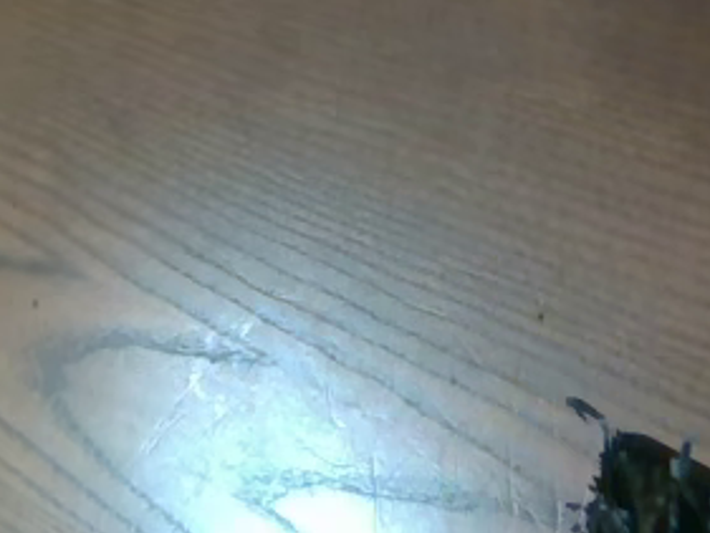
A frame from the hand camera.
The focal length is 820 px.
How far away from the viewer does the surface at (x=301, y=370) sit?
a: 14.7cm
b: 54.6cm
c: 28.4cm
d: 7.6cm
Answer:
c
Depth of the surface at (x=145, y=142) from the viewer?
a: 28.8cm
b: 45.2cm
c: 70.9cm
Answer:
a
What is the depth value of the surface at (x=82, y=11)?
a: 16.8cm
b: 28.8cm
Answer:
b
Checking: how far is the surface at (x=645, y=51) from my camera right now?
a: 43.4cm
b: 25.1cm
Answer:
b
Give me the depth of the surface at (x=635, y=375).
a: 17.7cm
b: 26.1cm
c: 12.0cm
Answer:
b
How far from the camera would you say the surface at (x=355, y=46) is?
a: 26.8cm
b: 15.8cm
c: 9.3cm
d: 45.5cm
Answer:
a
